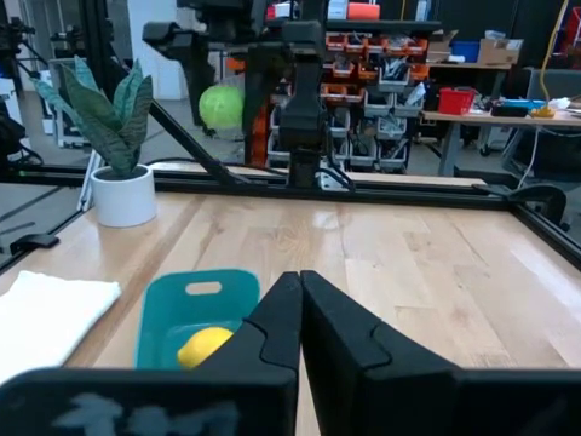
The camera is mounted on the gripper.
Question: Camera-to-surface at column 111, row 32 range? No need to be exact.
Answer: About 63cm.

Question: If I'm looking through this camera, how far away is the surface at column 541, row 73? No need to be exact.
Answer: Its depth is about 258cm.

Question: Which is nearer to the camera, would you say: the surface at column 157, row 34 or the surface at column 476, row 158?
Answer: The nearer one is the surface at column 157, row 34.

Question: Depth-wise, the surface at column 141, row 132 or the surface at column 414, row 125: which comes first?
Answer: The surface at column 141, row 132, by the look of it.

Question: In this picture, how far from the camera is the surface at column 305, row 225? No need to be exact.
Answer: Close to 63cm.

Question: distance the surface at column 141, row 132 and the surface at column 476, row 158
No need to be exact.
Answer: The distance is about 356cm.

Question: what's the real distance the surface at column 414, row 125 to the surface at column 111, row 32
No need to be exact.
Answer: About 195cm, straight-line.

